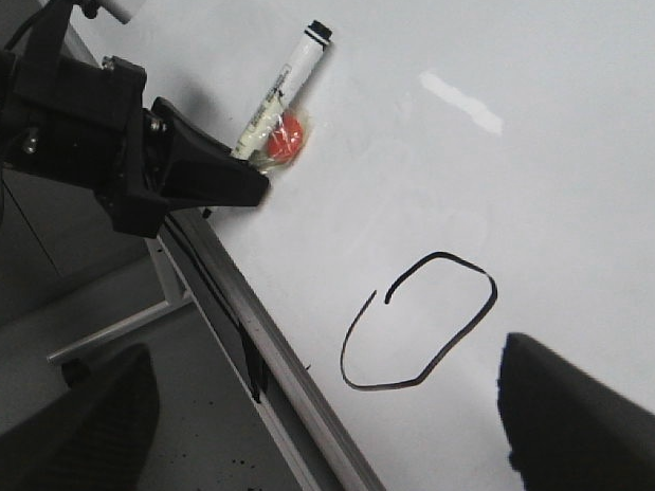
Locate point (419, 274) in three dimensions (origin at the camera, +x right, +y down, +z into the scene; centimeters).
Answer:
(4.5, 1.4, 25.6)

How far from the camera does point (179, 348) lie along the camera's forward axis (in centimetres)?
129.6

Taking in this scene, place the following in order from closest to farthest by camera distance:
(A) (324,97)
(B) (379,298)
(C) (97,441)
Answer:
(C) (97,441), (B) (379,298), (A) (324,97)

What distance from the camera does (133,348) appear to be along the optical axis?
4.25 inches

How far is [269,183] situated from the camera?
329 mm

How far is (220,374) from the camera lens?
1.26m

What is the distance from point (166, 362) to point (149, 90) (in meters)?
0.97

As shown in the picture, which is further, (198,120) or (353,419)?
(198,120)

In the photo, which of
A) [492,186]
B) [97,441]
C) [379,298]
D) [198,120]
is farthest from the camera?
[198,120]

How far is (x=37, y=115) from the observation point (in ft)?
0.79

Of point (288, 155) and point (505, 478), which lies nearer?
point (505, 478)

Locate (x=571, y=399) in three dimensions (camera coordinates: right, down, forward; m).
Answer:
(0.040, 0.025, 0.086)

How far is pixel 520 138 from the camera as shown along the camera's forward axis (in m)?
0.23

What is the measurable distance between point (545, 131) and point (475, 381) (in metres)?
0.11

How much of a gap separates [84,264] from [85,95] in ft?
3.82

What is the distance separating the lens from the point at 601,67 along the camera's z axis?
205mm

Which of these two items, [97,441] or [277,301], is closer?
[97,441]

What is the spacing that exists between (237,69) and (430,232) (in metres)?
0.19

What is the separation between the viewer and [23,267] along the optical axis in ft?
3.95

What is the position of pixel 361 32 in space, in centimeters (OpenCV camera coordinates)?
(1.9, -11.8, 28.7)

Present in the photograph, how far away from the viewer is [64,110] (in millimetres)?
243

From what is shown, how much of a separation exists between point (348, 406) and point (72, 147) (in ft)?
0.63

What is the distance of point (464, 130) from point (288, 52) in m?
0.14
